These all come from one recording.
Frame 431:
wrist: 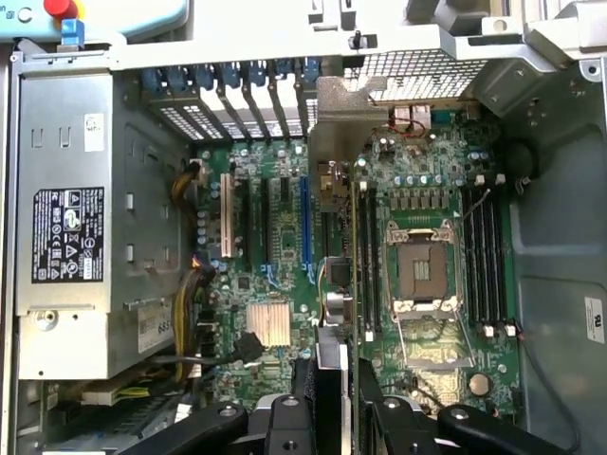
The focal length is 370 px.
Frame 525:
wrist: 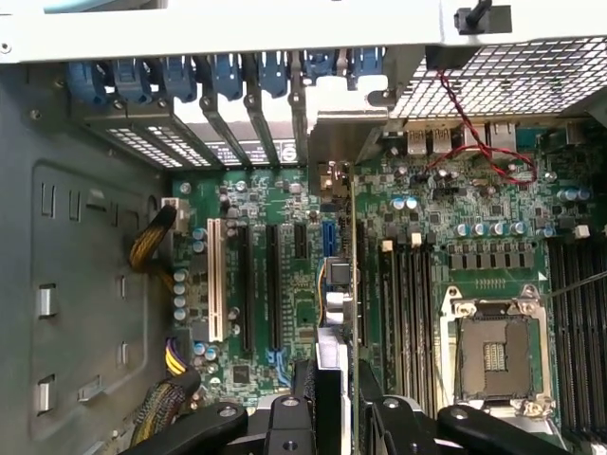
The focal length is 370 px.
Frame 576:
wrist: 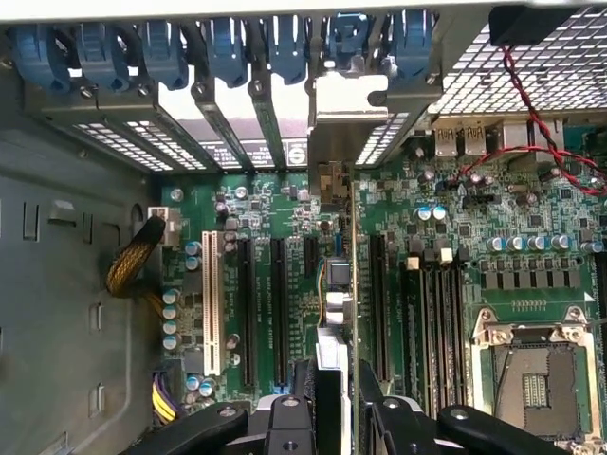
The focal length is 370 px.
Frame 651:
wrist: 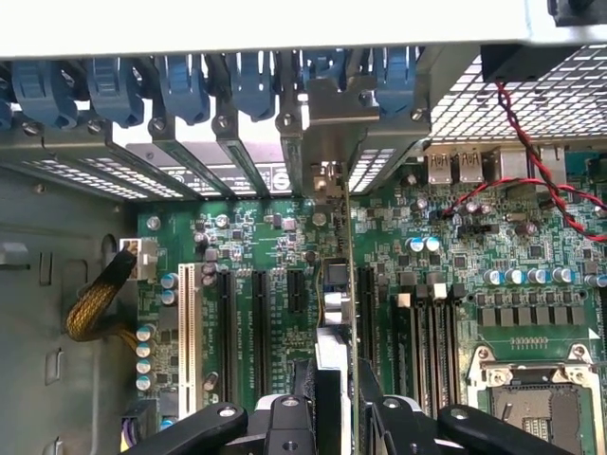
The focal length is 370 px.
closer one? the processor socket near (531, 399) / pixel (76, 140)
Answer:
pixel (76, 140)
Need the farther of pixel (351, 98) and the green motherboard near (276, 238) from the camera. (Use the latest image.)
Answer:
the green motherboard near (276, 238)
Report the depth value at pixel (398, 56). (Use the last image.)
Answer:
approx. 10 cm
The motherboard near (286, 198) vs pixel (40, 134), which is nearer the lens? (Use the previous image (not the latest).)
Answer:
pixel (40, 134)
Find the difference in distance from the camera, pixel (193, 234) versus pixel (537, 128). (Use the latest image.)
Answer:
approx. 5 cm
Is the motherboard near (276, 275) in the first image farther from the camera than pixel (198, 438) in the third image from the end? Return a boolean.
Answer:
true
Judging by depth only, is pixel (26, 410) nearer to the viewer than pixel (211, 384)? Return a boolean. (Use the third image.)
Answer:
true
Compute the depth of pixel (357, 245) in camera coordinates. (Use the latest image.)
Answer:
approx. 22 cm
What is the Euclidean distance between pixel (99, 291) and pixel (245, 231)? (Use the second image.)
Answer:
approx. 10 cm
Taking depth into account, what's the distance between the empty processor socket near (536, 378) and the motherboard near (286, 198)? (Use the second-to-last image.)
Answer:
approx. 19 cm
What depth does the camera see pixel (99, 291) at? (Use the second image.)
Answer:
approx. 20 cm
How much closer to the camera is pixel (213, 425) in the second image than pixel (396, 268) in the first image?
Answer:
29 cm
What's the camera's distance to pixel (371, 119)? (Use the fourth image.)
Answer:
approx. 11 cm
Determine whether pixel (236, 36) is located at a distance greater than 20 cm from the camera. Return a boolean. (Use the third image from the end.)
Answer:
false
